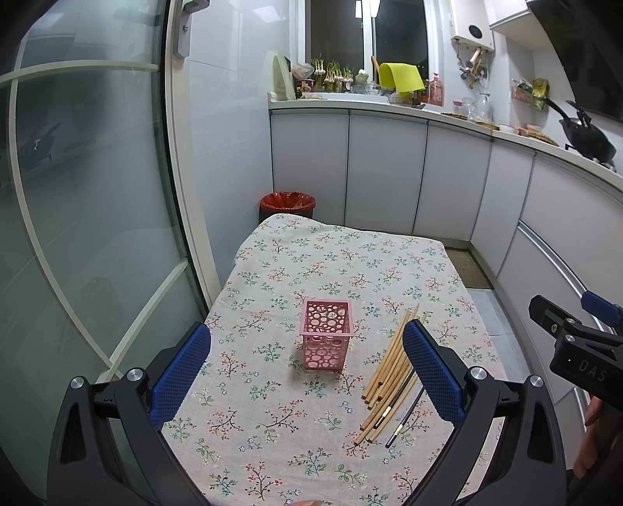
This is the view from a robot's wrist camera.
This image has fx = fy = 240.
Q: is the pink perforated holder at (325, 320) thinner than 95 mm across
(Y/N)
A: Y.
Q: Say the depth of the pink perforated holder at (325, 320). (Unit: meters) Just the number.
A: 0.408
